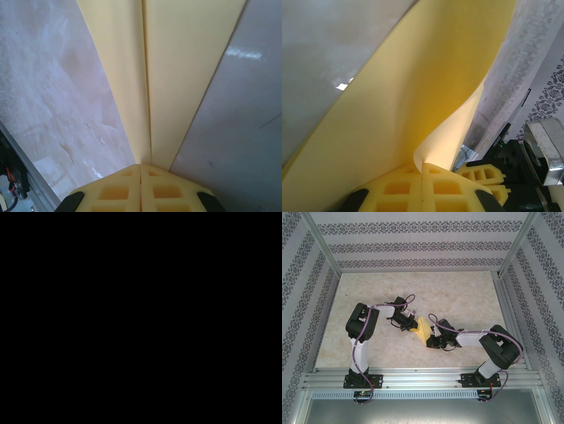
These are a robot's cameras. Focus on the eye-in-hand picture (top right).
In the real scene, the point at (543, 143) and the paper seen at (414, 88) are separated by 10 cm, point to point.
In the real scene, the point at (416, 140) and the point at (545, 43) are separated by 38 cm, point to point.
In the real scene, the point at (522, 124) and the point at (375, 100) are separated by 79 cm, point to point.
In the real scene, the point at (371, 107) and the point at (446, 174) are separated by 4 cm, point to point.
The nearer to the camera, of the point at (543, 143) and the paper seen at (414, 88), is the paper seen at (414, 88).
